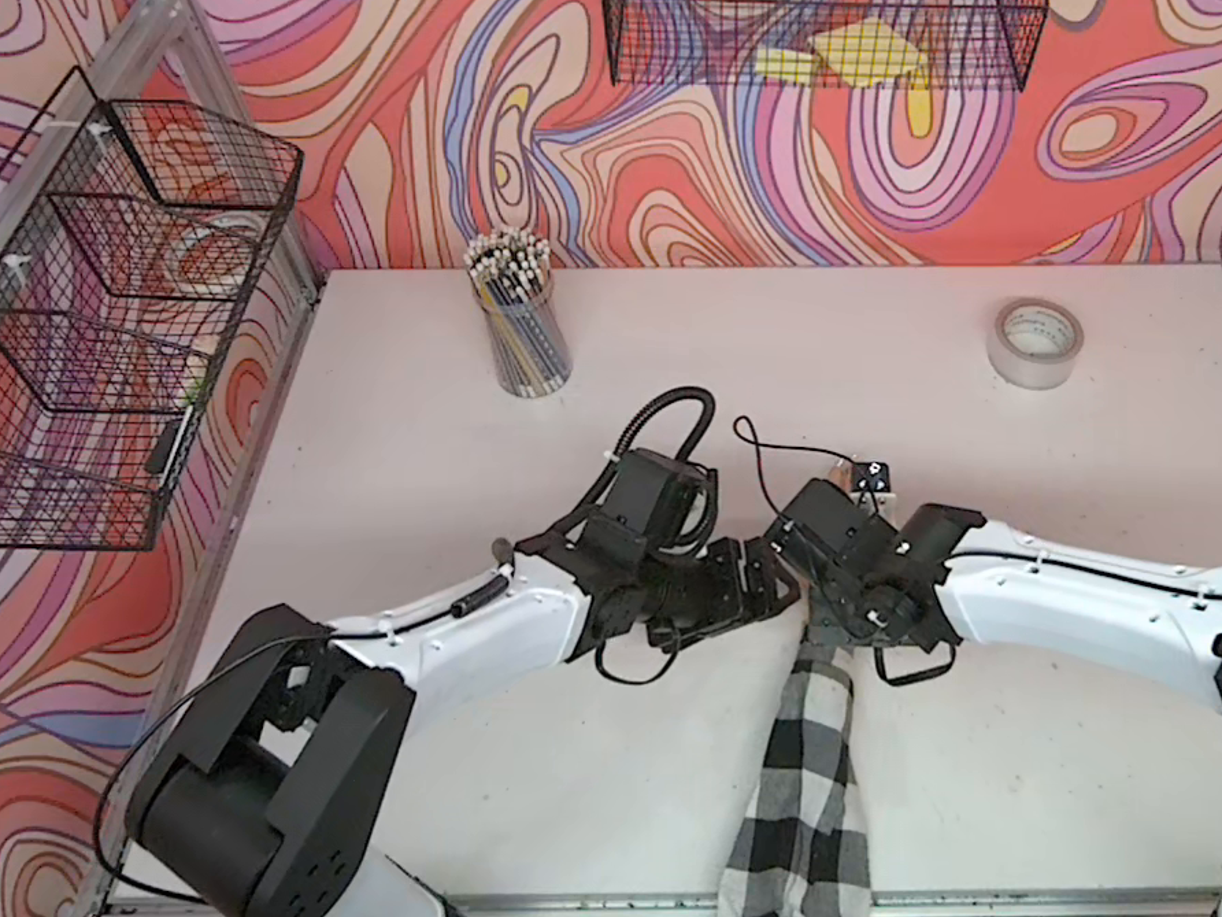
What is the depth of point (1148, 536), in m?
1.000
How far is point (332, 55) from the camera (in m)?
1.038
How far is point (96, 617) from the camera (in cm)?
85.4
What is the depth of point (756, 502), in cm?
71.1
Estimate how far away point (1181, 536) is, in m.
1.002
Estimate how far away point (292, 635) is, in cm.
47.8
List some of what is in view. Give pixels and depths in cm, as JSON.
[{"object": "yellow sticky notes", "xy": [866, 51], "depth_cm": 92.6}]
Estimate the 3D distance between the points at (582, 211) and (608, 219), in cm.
3.5
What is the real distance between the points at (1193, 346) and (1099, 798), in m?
0.545
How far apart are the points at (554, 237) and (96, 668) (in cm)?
63.9
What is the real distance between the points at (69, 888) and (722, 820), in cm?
54.3
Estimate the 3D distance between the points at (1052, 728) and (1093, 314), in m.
0.521
